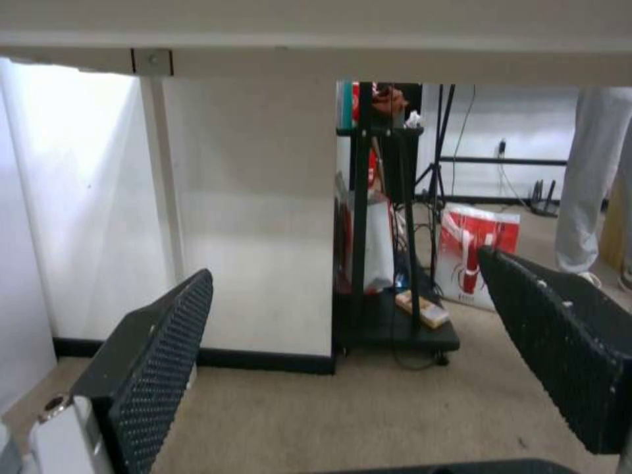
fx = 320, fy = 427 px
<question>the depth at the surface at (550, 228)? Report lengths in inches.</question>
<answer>About 92.4 inches.</answer>
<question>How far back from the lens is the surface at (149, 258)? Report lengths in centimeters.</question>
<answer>94.0 centimeters or so.</answer>
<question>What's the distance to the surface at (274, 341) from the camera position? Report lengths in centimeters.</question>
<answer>Close to 98.1 centimeters.</answer>
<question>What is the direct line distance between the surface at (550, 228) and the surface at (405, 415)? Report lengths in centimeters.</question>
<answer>~211.7 centimeters</answer>
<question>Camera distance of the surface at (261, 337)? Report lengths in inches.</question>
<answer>Around 38.6 inches.</answer>
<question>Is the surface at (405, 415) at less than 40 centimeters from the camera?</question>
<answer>No.</answer>
